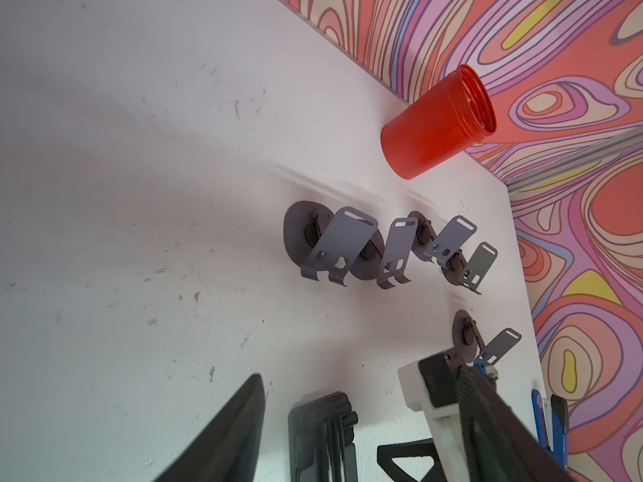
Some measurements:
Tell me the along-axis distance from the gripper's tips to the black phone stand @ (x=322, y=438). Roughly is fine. 0.09 meters or so.
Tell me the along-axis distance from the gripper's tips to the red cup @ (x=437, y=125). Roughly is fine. 0.37 meters or so.
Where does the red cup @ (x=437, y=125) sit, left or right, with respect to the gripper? For the red cup @ (x=437, y=125), it's right.
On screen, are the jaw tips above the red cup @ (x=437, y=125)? No.
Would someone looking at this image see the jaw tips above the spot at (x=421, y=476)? Yes.
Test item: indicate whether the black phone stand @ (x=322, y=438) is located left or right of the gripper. It's left for the black phone stand @ (x=322, y=438).
